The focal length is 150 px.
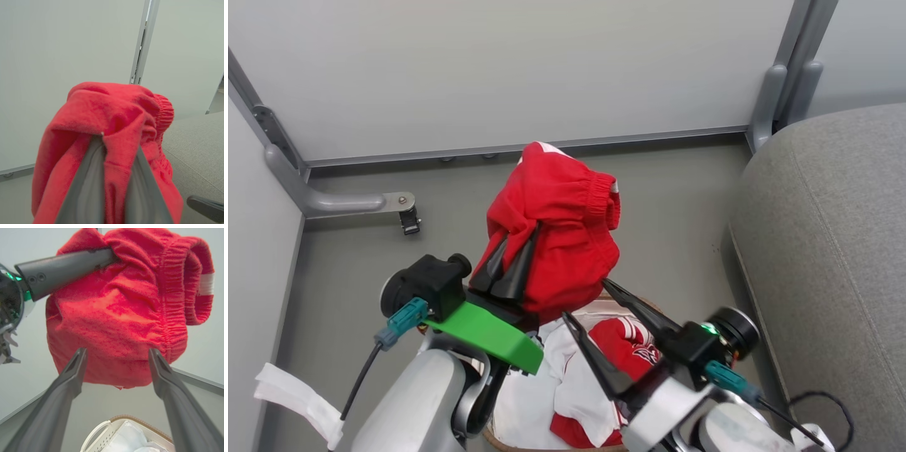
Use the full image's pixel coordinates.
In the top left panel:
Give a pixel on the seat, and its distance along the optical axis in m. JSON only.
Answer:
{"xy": [221, 149], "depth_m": 0.533}

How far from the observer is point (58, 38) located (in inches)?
23.29

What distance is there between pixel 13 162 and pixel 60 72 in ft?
1.582

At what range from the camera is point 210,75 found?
1.233 m

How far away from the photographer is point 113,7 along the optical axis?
2.100 feet

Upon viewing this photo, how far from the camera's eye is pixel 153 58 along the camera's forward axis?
87.5cm

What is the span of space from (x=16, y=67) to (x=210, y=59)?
1269 millimetres

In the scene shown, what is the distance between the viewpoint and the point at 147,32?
2.584 ft

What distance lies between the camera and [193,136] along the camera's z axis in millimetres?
610

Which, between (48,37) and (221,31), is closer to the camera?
(48,37)

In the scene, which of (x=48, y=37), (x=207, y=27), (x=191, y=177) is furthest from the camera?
(x=207, y=27)

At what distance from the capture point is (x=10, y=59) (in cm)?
54.2

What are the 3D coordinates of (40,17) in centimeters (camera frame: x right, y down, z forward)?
(-25.3, -33.2, 52.9)

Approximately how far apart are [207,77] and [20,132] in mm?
1350

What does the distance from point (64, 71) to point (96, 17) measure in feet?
0.843

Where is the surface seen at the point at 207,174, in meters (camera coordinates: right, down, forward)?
(0.287, 0.187, 0.441)

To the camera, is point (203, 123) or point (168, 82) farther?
point (168, 82)

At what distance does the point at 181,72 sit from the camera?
1.040m
